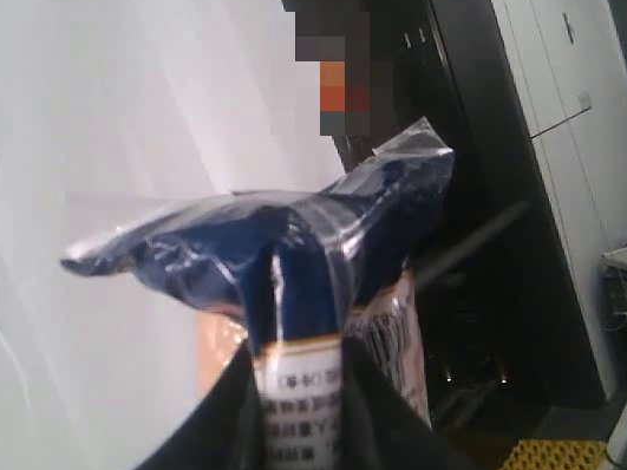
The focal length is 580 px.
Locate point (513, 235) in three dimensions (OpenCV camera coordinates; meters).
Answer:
(0.880, 0.002, 2.610)

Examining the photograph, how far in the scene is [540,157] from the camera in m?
2.473

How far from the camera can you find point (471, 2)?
2.248m

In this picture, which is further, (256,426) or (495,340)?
(495,340)

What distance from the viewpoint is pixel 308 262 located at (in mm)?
94

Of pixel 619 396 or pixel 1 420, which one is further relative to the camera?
pixel 619 396

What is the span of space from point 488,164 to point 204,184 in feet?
6.923

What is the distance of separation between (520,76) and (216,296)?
2498mm

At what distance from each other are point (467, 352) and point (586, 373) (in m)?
0.560

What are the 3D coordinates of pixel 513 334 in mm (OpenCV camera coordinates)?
(953, 476, 2844)

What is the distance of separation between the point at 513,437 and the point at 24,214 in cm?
277.4

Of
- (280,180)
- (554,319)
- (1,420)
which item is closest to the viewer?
(1,420)

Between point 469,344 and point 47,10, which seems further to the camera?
point 469,344

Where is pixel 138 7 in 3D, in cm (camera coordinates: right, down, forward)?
(-14.5, -18.9, 47.8)

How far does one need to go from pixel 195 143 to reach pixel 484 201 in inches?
86.06

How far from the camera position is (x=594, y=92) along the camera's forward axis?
278.4cm

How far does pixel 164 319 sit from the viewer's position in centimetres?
50.5

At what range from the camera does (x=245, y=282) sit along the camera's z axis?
9.2 centimetres

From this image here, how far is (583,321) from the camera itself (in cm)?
258.4

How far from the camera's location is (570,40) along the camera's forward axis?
2.657 m

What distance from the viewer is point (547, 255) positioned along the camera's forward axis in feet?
8.400

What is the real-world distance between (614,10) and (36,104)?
123.46 inches

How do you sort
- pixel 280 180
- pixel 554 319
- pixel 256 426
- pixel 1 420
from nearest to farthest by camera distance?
pixel 256 426
pixel 1 420
pixel 280 180
pixel 554 319
